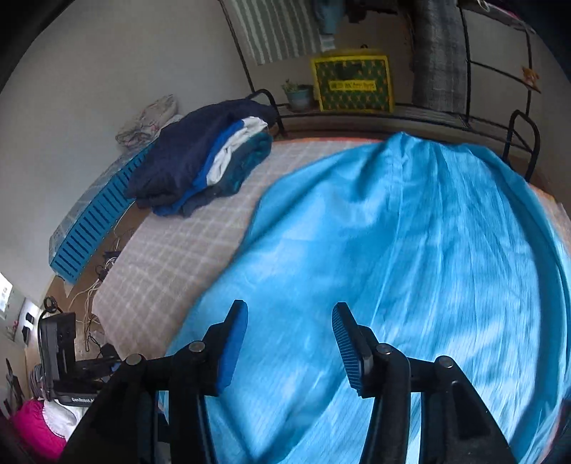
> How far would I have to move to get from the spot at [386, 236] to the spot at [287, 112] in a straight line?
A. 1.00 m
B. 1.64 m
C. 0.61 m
A.
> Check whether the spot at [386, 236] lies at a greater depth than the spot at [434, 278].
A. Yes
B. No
A.
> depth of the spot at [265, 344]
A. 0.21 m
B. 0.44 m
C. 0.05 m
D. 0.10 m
A.
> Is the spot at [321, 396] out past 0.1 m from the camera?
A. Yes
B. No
A.
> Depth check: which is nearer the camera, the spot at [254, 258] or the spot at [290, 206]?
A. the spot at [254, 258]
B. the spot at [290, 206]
A.
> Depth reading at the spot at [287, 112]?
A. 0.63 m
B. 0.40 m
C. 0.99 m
C.
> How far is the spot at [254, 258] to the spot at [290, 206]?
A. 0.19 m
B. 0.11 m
B.
